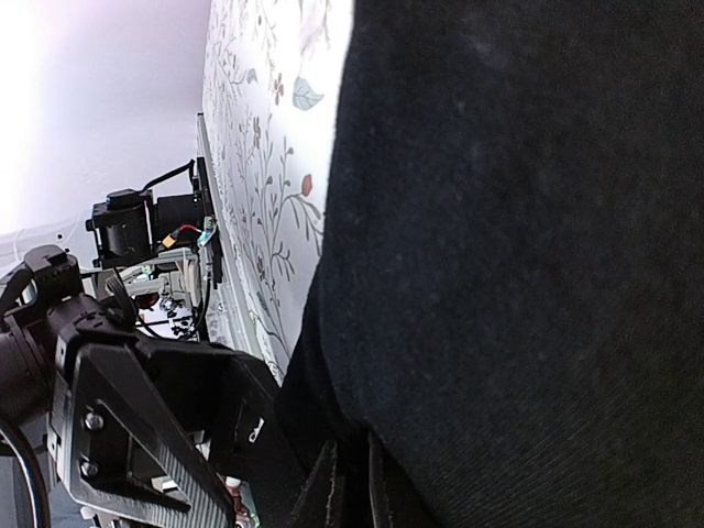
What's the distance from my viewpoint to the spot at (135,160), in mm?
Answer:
582 mm
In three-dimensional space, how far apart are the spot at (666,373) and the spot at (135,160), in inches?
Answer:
28.5 in
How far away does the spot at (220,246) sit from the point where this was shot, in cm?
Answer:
38.8 cm
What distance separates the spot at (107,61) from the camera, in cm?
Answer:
43.0 cm
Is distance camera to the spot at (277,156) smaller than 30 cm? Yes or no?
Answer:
yes
